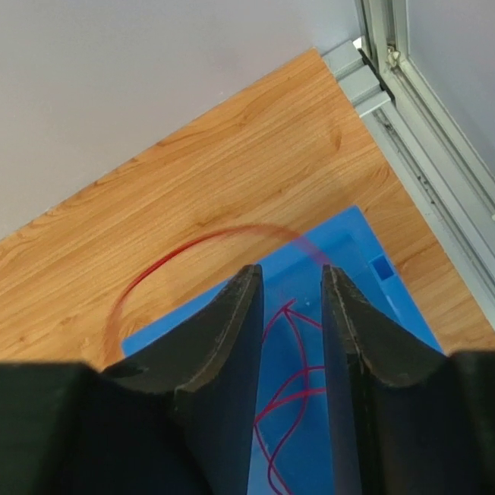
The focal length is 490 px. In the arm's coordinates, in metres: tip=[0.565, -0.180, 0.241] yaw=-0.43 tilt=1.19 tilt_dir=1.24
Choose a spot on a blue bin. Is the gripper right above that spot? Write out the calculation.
Blue bin: at (344, 238)
Going straight down, the gripper lands at: (365, 328)
Offset right in the image ≈ 0.003 m
Offset up in the image ≈ 0.039 m
Image right, in the arm's axes = (cos(yaw), sin(yaw)) = (cos(-0.43), sin(-0.43)) = (0.909, -0.417)
Image up, in the arm's axes = (-sin(yaw), cos(yaw)) = (0.417, 0.909)
Move = offset right · image right + offset up · image up = 0.003 · (0.909, -0.417) + 0.039 · (0.417, 0.909) = (0.019, 0.034) m
New position = tip + move = (0.565, -0.180) + (0.019, 0.034) = (0.584, -0.146) m
Length of the move = √(0.019² + 0.034²) = 0.039 m
Lined up (within 0.02 m)? 0.039 ≥ 0.02, so no
